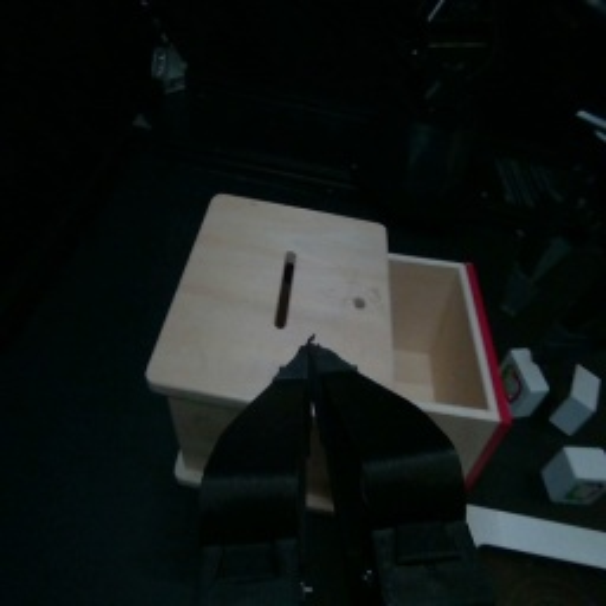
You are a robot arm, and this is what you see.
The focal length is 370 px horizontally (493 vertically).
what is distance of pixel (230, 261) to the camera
About 27.1 centimeters

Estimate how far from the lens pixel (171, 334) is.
About 23.1 centimeters

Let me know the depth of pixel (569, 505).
About 30.9 centimeters

